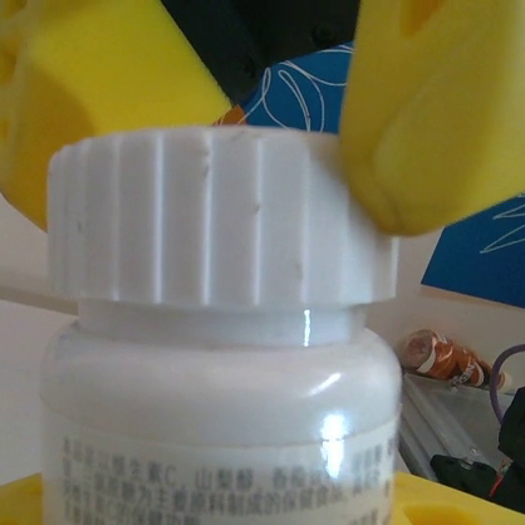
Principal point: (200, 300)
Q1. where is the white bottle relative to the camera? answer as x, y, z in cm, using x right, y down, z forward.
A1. (0.2, 0.8, 4.4)

